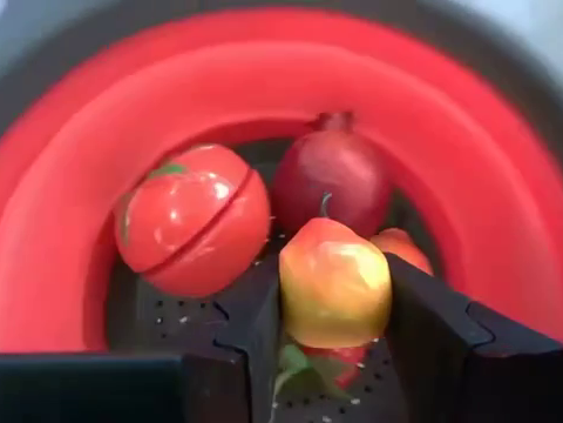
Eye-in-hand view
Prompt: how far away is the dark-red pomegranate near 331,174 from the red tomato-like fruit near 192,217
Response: About 0.049 metres.

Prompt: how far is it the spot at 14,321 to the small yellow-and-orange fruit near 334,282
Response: About 0.090 metres.

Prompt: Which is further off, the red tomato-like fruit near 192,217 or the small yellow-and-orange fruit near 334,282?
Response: The red tomato-like fruit.

